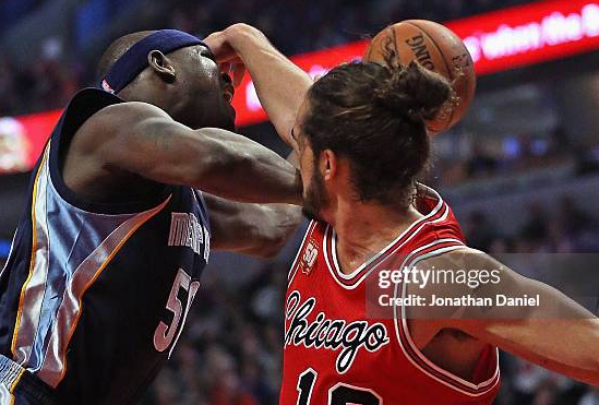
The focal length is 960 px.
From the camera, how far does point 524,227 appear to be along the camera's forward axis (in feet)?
30.7

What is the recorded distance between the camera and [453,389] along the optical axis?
7.79ft

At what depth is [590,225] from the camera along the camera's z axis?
346 inches

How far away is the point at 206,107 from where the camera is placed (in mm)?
3192

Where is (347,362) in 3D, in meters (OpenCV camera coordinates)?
(0.12, 0.41, 2.44)

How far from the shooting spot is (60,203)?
9.66 ft

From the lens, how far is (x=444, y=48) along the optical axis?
10.3 ft

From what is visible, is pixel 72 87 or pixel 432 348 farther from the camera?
pixel 72 87

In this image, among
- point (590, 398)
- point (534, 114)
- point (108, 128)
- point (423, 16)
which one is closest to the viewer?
point (108, 128)

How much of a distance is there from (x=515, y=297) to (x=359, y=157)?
0.52m

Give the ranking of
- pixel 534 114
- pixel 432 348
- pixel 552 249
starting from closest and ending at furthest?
pixel 432 348
pixel 552 249
pixel 534 114

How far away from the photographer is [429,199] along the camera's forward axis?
8.83 ft

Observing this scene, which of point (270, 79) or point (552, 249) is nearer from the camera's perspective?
point (270, 79)

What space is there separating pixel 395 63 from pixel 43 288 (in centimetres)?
125

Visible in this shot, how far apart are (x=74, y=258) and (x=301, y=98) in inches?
33.1

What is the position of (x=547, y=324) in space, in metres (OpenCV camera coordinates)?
(0.57, 0.28, 2.20)

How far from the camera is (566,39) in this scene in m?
10.1

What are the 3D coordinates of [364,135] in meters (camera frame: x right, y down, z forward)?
(0.16, -0.16, 2.38)

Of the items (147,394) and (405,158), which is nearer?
(405,158)

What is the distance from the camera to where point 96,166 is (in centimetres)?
290

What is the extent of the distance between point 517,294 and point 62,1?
1587 cm

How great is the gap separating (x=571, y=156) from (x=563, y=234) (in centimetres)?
182

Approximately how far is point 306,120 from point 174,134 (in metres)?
0.45
